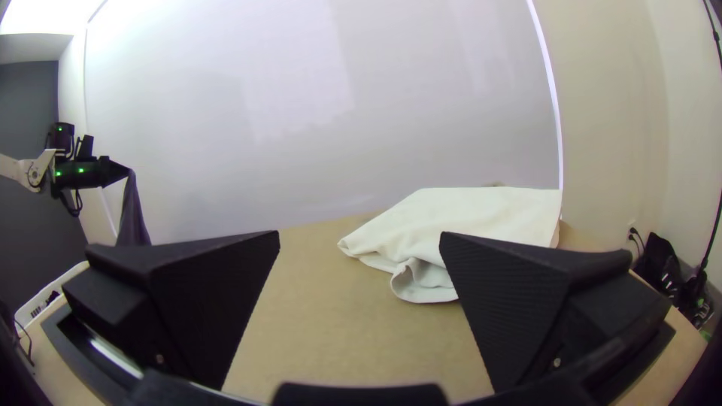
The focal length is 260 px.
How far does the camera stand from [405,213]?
417 millimetres

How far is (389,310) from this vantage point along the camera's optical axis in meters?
0.26

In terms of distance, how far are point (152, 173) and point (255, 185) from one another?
46.5cm

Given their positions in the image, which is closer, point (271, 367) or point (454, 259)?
point (454, 259)

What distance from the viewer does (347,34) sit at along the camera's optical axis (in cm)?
59.0

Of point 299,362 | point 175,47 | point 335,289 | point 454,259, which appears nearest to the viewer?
point 454,259

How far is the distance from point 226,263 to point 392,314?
0.23m

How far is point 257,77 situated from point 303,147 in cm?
23.3

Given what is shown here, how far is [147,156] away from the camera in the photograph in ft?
2.31

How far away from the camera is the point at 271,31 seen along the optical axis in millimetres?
593

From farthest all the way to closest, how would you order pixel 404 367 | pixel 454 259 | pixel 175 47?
pixel 175 47
pixel 404 367
pixel 454 259

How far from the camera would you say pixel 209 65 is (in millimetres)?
622

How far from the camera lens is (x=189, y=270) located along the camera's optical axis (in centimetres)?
5.1

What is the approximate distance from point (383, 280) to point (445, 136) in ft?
1.44

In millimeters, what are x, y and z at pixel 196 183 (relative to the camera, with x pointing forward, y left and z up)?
(706, 527, -34)

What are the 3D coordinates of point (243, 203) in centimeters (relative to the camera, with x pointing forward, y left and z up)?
(70.7, 35.1, -9.2)

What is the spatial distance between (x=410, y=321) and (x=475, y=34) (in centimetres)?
67.3

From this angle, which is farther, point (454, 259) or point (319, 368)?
point (319, 368)

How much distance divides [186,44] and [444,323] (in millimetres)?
940

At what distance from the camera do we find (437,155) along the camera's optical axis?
64.8cm

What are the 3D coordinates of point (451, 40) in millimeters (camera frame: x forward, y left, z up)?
(580, -233, 341)

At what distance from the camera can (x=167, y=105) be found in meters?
0.66

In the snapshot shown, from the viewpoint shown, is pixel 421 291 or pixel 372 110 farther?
pixel 372 110
